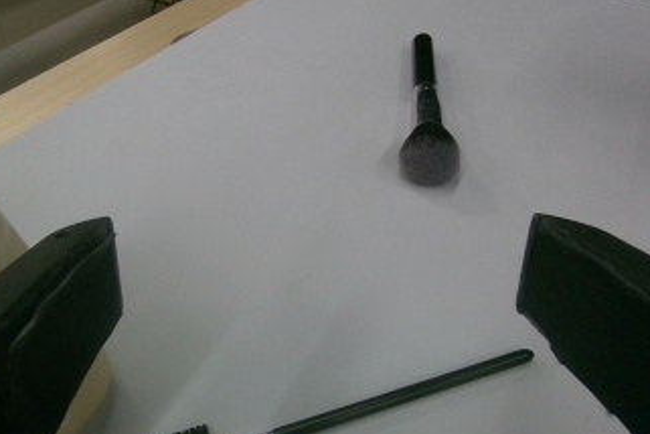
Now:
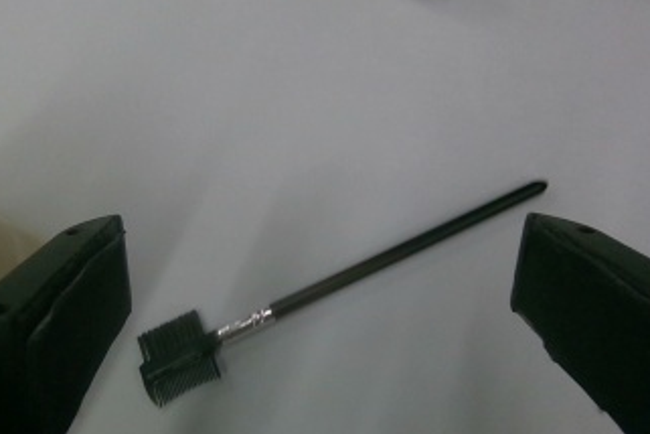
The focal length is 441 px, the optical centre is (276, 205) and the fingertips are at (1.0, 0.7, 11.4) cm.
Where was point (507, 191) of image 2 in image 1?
[496, 355]
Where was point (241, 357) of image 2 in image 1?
out of view
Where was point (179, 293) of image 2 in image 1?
[195, 407]
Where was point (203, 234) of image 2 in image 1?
[225, 356]
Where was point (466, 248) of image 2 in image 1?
[457, 403]
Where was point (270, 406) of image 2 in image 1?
out of view
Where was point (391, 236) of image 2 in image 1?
[389, 382]
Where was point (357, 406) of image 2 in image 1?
out of view
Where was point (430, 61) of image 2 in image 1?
[432, 242]
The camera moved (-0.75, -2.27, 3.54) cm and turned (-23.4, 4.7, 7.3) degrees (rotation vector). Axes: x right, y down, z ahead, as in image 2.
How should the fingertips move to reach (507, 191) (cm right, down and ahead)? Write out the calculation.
Match in image 1: (496, 355)
Lens distortion: small
With the camera's turn undone = (496, 355) rotated by (23.4, -4.7, -7.3) degrees = (450, 143)
Parallax in x = 450 - 507 = -57 px
Pixels from centre = 450 - 276 = 174 px
Depth = (focal length * move right - pixels from centre * move ahead) / parallax = (441 * (-0.75) - 174 * 3.54) / (-57) = (-330.75 - 615.96) / (-57) = -946.71 / (-57) = 16.6 cm
Right of the camera = (x - centre x) * depth / focal length = (507 - 276) * 16.6 / 441 = 8.7 cm
Down from the camera = (y - centre y) * depth / focal length = (191 - 205) * 16.6 / 441 = -0.5 cm
Offset = (right, down, depth) - fingertips = (8.7, -0.5, 16.6) - (1.0, 0.7, 11.4) = (7.7, -1.2, 5.2) cm
Would the fingertips close on that exact spot? no
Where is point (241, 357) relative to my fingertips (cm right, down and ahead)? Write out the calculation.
Match in image 1: out of view, so can't triangulate
Depth ≈ 15.3 cm
Right of the camera = (x - centre x) * depth / focal length = (241 - 276) * 15.3 / 441 = -1.2 cm
Down from the camera = (y - centre y) * depth / focal length = (357 - 205) * 15.3 / 441 = 5.3 cm
Offset = (right, down, depth) - fingertips = (-1.2, 5.3, 15.3) - (1.0, 0.7, 11.4) = (-2.2, 4.6, 3.9) cm
Would the fingertips close on that exact spot? no
